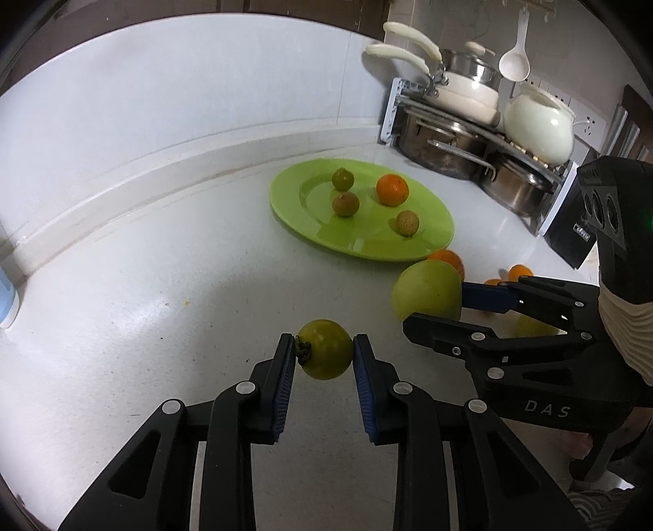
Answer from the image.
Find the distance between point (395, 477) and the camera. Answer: About 109 millimetres
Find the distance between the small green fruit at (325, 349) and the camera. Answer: About 108 millimetres
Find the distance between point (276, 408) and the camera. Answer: About 70 millimetres
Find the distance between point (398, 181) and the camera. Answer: About 280 millimetres
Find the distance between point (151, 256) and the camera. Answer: About 204 millimetres
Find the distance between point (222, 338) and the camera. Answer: About 162 millimetres
